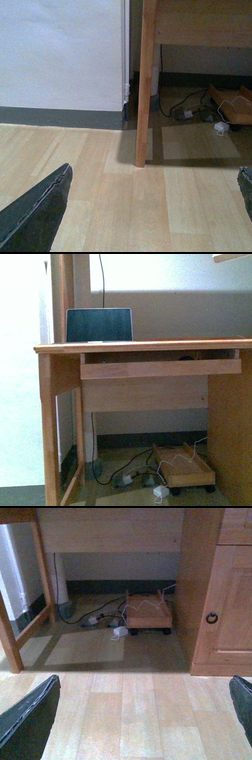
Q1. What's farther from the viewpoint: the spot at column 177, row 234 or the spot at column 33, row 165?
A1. The spot at column 33, row 165

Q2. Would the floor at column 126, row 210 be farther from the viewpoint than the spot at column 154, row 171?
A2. No

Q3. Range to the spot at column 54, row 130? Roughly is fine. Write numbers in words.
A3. One hundred eleven centimetres

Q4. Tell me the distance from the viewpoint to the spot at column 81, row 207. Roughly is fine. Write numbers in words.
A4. Seventy-one centimetres

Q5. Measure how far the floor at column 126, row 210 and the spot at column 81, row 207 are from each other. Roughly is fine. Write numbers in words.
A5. Fifteen centimetres

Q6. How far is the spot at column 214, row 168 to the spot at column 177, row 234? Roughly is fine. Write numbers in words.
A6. Thirty-seven centimetres

